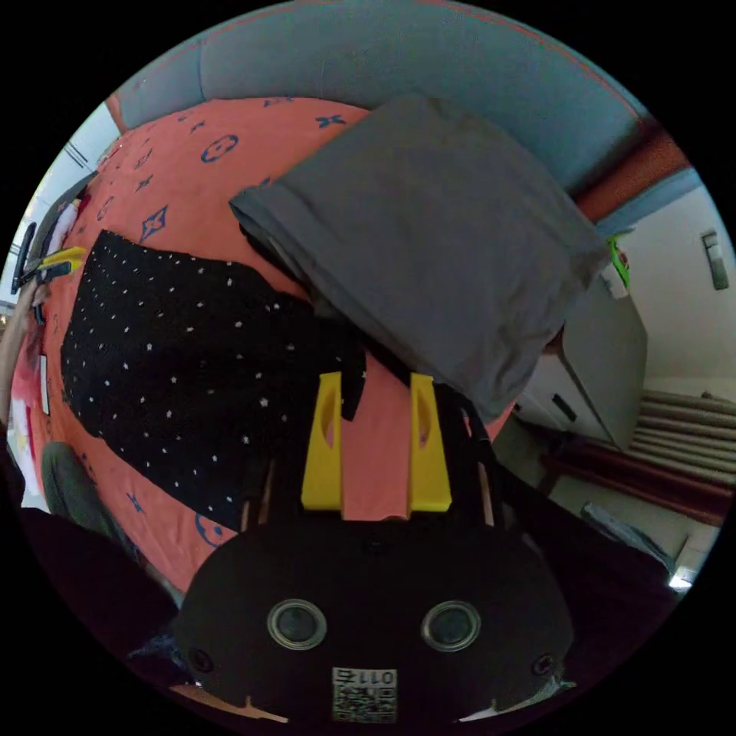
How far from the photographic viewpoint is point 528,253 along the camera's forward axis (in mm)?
177

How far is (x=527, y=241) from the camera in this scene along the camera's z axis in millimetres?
174

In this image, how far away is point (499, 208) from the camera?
167 mm

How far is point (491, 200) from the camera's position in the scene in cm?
16.5

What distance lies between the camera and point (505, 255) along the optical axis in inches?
7.08

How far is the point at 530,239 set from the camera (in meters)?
0.173

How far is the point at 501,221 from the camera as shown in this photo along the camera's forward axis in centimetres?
17.1

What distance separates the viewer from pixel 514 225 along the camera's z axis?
0.171 m
